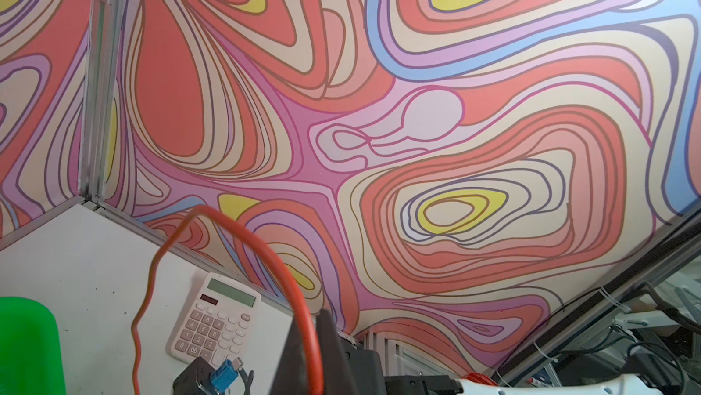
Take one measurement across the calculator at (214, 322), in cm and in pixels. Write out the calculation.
True size ≈ 12.1 cm
Opposite edges: (187, 311), (248, 337)
Apparent size = √((248 − 187)² + (337 − 311)²) = 66 px
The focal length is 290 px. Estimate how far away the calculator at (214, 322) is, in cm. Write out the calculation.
Distance = focal length × true size / apparent size = 290 × 12.1 / 66 = 53.2 cm
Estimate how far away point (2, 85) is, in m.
0.441
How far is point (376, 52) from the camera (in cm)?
46.6
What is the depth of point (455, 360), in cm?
69.1
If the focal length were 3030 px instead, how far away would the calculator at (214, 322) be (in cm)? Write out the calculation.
Distance = focal length × true size / apparent size = 3030 × 12.1 / 66 = 555.5 cm
